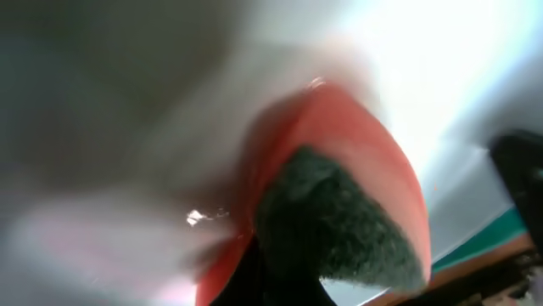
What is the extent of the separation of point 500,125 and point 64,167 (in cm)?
15.6

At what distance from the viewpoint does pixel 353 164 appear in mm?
86

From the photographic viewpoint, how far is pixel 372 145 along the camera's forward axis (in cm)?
8.9

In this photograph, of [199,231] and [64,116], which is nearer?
[64,116]

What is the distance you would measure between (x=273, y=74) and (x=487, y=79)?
86 mm

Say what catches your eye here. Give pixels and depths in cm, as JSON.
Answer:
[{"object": "blue-white plate", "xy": [424, 51], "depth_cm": 8.0}]

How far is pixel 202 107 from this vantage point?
65 mm

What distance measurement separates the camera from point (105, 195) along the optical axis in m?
0.073

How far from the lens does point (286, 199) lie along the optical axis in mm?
84

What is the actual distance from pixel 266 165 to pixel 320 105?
2.3 centimetres

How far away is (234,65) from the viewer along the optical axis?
2.39 inches

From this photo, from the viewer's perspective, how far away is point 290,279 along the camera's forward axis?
6.5cm

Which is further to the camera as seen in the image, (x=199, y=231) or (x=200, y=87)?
(x=199, y=231)

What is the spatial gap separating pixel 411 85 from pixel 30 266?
0.125 m

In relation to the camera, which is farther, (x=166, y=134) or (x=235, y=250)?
(x=235, y=250)

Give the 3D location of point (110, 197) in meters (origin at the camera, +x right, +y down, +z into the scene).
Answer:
(-0.043, 0.012, 0.073)

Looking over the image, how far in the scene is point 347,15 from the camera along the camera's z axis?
64 mm

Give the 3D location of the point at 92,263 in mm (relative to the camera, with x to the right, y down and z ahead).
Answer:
(-58, 35, 88)
